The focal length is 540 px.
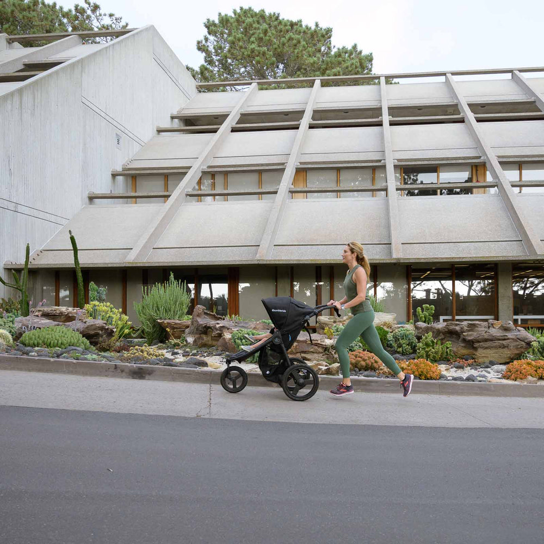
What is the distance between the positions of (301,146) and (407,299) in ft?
29.1

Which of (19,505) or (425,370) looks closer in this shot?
(19,505)

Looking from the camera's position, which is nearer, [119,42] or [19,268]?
[19,268]

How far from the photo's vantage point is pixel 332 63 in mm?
38500

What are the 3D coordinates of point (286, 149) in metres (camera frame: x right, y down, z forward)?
(0.61, -5.01, 22.12)

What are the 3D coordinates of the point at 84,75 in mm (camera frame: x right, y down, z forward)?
(-6995, -7318, 20062)

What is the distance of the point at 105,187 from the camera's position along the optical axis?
21219 mm

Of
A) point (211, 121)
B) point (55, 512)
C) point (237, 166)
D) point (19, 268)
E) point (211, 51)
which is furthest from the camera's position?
point (211, 51)

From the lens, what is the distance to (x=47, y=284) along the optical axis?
16953mm

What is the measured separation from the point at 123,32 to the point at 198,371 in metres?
24.6

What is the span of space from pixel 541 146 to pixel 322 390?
54.2 ft

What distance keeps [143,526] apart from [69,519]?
46 centimetres

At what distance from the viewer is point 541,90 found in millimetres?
25781

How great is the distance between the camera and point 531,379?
27.4 ft

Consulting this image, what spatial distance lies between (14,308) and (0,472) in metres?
11.9

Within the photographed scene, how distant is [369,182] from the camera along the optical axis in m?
21.1

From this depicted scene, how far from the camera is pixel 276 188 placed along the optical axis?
21234 millimetres

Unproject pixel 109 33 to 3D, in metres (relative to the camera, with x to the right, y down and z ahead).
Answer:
(-8.04, -11.77, 26.59)

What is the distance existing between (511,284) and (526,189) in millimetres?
5354

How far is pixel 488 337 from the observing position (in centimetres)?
998

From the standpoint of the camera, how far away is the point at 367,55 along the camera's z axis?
41156 mm

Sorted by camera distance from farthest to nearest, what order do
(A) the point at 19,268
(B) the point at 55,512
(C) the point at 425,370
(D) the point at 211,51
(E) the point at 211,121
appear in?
(D) the point at 211,51 > (E) the point at 211,121 > (A) the point at 19,268 > (C) the point at 425,370 > (B) the point at 55,512

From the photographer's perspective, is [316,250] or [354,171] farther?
[354,171]
